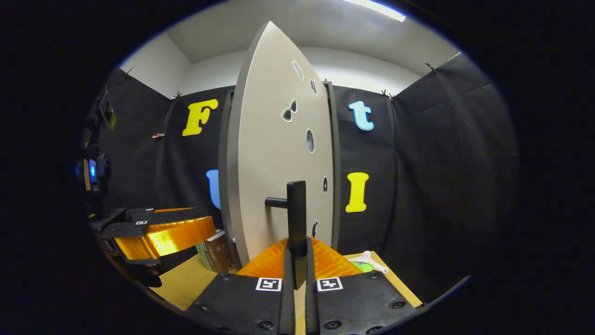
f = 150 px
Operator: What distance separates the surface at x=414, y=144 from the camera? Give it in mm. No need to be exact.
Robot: 462
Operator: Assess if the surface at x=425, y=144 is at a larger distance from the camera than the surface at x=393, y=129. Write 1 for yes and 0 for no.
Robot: 0
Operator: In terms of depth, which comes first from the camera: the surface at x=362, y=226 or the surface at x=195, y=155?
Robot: surface at x=195, y=155
